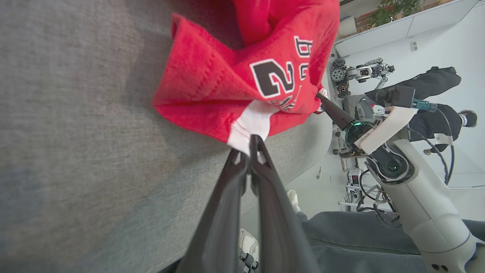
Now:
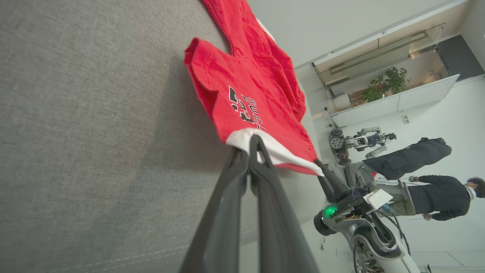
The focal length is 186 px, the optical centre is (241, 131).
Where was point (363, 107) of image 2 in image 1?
[369, 33]
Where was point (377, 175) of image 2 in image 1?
[376, 107]
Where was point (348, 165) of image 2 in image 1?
[347, 98]
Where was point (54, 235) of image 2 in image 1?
out of view
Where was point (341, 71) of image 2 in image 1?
out of view
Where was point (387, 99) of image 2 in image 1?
[397, 22]
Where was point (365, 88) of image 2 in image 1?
[374, 9]
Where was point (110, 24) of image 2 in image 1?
out of view
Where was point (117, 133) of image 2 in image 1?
out of view
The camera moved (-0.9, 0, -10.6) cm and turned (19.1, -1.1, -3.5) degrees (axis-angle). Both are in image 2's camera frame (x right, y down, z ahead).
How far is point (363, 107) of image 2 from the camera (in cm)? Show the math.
Match in image 1: (369, 33)
Lens distortion: too large to triangulate
Depth by eye ≈ 285.0 cm
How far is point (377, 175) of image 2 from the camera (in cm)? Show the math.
Match in image 1: (376, 107)
Lens distortion: small
Corrected for the turn = (376, 107) rotated by (-19.1, 1.1, 3.5) degrees = (384, 179)
Shift in x = 384 − 377 = 7 px, too small to triangulate
Depth by eye ≈ 168.4 cm
